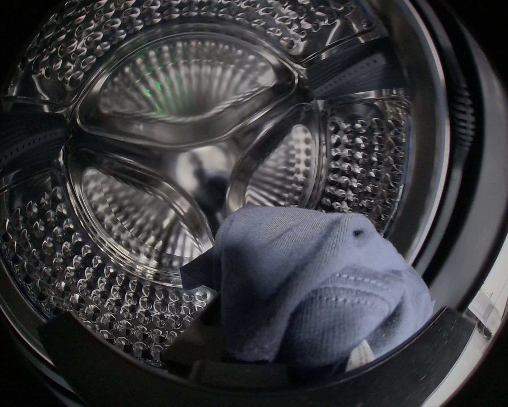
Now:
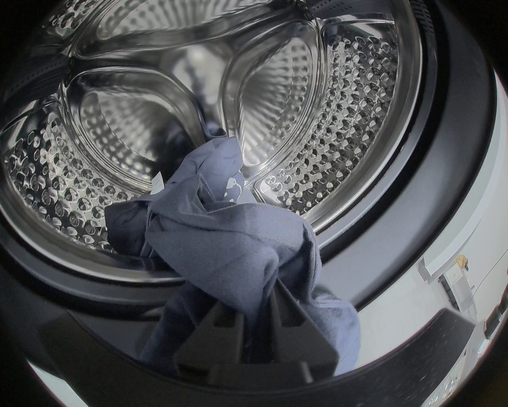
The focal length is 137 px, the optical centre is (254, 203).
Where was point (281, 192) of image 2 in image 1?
hidden
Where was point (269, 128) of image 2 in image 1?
hidden
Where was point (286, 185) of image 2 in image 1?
hidden
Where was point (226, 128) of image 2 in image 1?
hidden
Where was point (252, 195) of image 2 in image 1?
hidden
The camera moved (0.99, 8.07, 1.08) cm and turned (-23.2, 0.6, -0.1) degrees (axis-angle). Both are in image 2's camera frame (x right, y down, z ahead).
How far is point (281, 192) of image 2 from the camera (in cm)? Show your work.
In image 1: hidden, so can't triangulate
Depth by eye ≈ 30.3 cm
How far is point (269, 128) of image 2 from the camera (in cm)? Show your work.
In image 1: hidden, so can't triangulate
Depth by eye ≈ 26.7 cm
